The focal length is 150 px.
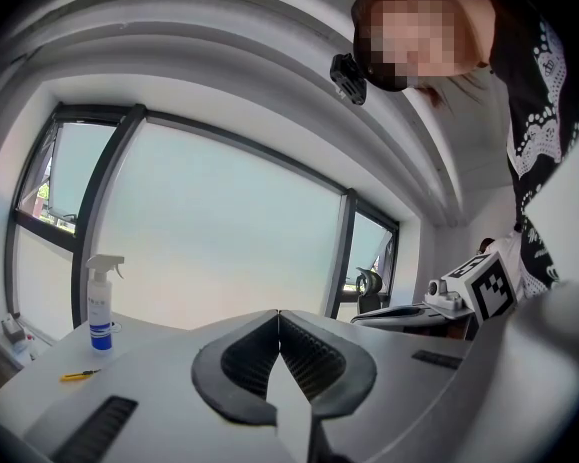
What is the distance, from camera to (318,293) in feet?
3.488

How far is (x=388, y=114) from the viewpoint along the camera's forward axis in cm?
61.7

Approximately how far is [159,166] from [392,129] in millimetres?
1341

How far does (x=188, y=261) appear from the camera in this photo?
69.1 centimetres

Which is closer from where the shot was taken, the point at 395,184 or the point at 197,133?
the point at 197,133

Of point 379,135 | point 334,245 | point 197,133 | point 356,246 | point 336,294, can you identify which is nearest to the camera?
point 197,133

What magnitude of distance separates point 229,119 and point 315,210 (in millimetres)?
786

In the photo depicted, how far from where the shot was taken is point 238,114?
24.51 inches

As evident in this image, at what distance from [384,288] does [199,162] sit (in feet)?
6.378

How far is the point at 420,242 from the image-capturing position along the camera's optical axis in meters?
1.235

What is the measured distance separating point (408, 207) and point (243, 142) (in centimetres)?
139.7

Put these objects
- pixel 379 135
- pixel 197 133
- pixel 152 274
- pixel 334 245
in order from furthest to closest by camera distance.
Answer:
pixel 334 245 > pixel 379 135 > pixel 197 133 > pixel 152 274

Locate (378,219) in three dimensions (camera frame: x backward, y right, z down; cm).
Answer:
(-133.3, 85.0, -11.9)

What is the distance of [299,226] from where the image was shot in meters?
1.009

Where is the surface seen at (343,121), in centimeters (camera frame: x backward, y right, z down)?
(-77.0, 32.8, -65.8)

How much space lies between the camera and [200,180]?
0.740 metres

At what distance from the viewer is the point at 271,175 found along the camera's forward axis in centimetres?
93.7

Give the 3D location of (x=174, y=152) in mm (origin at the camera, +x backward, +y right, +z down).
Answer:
(-671, -647, -461)

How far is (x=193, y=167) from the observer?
0.722 meters

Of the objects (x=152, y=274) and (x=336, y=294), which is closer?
(x=152, y=274)

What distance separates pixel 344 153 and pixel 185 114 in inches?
36.28

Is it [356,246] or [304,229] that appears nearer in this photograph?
[304,229]

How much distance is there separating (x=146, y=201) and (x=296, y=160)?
3.022 feet
